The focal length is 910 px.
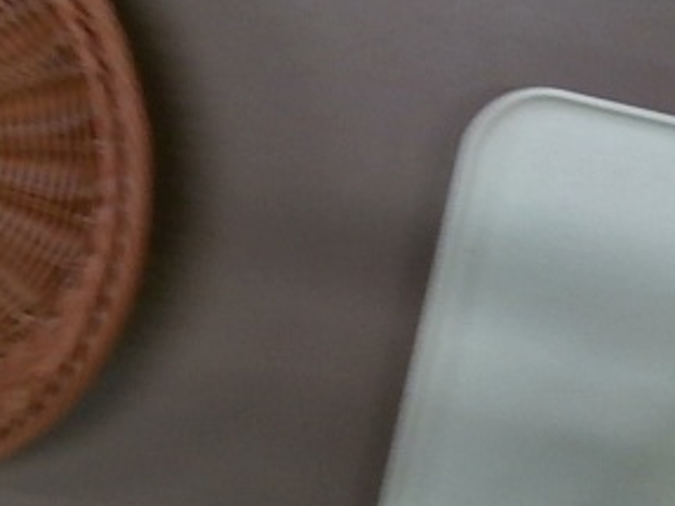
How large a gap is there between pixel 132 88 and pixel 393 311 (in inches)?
5.79

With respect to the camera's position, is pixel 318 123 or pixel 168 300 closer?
pixel 318 123

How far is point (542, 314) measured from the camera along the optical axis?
39.7cm

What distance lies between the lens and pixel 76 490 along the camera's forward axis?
1.525ft

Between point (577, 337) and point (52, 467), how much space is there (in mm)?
264

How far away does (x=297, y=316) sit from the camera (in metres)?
0.42

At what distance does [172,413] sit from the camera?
1.460 ft

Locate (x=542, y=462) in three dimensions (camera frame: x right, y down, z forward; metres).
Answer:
(0.094, 0.096, 0.410)

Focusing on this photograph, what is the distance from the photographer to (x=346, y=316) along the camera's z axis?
0.42 m

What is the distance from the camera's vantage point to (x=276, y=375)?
0.43m

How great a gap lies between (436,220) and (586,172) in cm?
6.8

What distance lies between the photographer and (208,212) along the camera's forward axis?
1.380 ft

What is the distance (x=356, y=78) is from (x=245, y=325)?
124mm

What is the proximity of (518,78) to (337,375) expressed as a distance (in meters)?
0.16

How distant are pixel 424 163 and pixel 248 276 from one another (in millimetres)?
96

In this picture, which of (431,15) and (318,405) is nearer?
(431,15)

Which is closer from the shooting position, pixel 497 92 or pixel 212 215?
pixel 497 92

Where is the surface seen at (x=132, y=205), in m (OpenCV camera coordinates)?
(-0.079, -0.018, 0.365)

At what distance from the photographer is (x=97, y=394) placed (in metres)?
0.45

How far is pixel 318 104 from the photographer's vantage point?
0.40 metres

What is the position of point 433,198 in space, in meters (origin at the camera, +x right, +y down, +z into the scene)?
(0.043, -0.024, 0.398)
